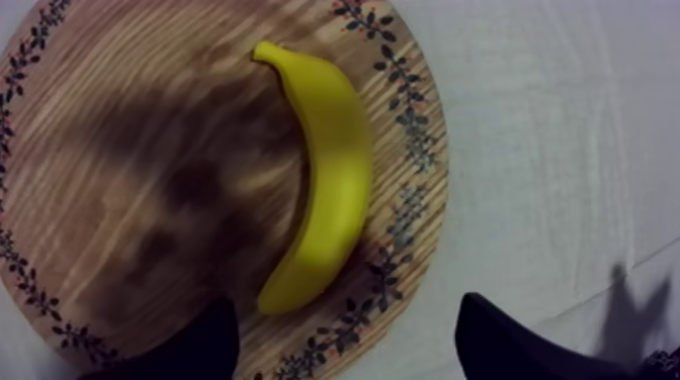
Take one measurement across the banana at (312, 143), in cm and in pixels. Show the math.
Physical size ≈ 14.0 cm
Edges: (311, 57), (316, 296)
Apparent size = sqrt((316 - 311)^2 + (296 - 57)^2) = 239 px
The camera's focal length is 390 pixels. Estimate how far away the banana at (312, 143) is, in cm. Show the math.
Distance = focal length * physical size / apparent size = 390 * 14.0 / 239 = 22.8 cm
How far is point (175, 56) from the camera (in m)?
0.216
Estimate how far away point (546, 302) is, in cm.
26.8
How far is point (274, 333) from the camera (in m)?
0.233
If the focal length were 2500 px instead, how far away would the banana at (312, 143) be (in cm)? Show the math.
Distance = focal length * physical size / apparent size = 2500 * 14.0 / 239 = 146.4 cm
